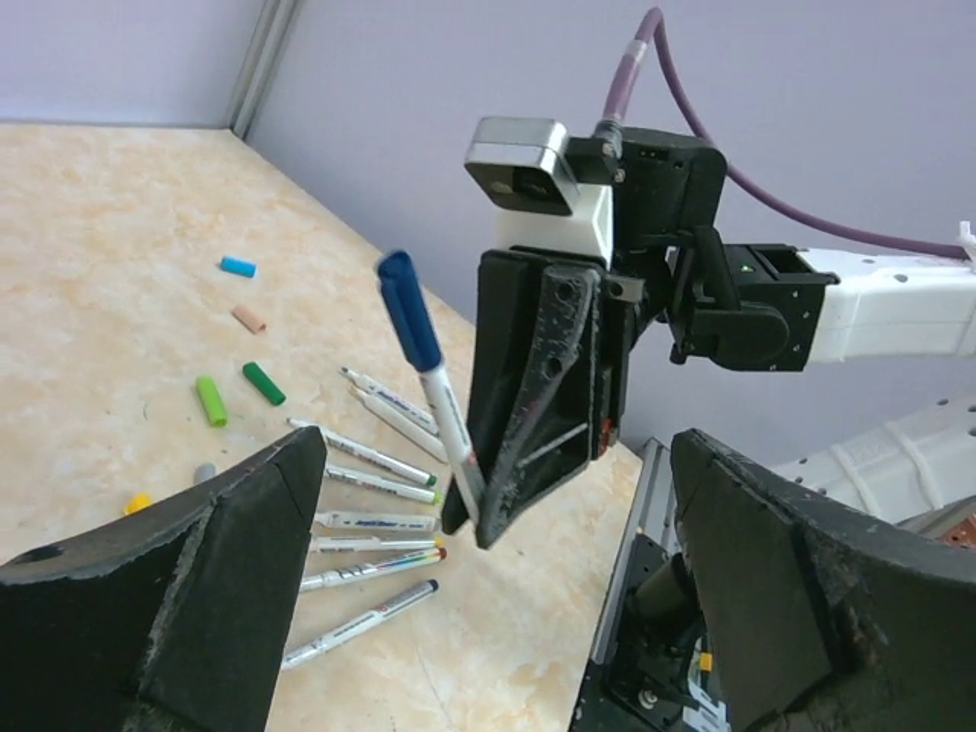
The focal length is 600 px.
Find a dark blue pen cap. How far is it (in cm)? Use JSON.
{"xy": [401, 293], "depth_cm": 18.1}
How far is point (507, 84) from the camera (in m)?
0.710
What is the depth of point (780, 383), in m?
0.724
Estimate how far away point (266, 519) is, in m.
0.112
